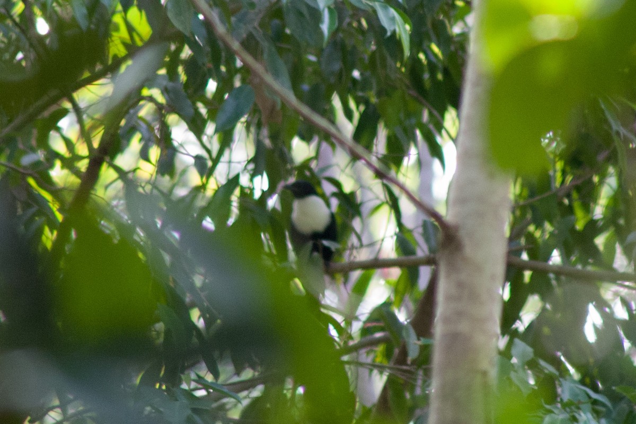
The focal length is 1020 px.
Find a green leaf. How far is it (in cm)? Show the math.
Location: (407, 252)
Opposite edges: (400, 231), (416, 285)
Size in pixels = √((416 - 400)² + (285 - 231)²) = 56 px
Actual size ≈ 12.3 cm
Distance from the camera = focal length · actual size / size in pixels = 1020 · 12.3 / 56 = 224.0 cm
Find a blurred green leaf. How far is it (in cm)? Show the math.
Location: (235, 107)
Opposite edges: (216, 132), (250, 86)
Size in pixels = √((250 - 216)² + (132 - 86)²) = 57 px
Actual size ≈ 9.8 cm
Distance from the camera = focal length · actual size / size in pixels = 1020 · 9.8 / 57 = 175.4 cm
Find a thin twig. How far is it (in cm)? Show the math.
Location: (381, 264)
Opposite edges: (327, 268), (435, 258)
Size in pixels = √((435 - 327)² + (268 - 258)²) = 108 px
Actual size ≈ 22.1 cm
Distance from the camera = focal length · actual size / size in pixels = 1020 · 22.1 / 108 = 208.7 cm
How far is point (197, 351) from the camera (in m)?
1.01
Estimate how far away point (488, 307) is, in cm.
117.6
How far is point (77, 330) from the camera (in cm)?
96.3
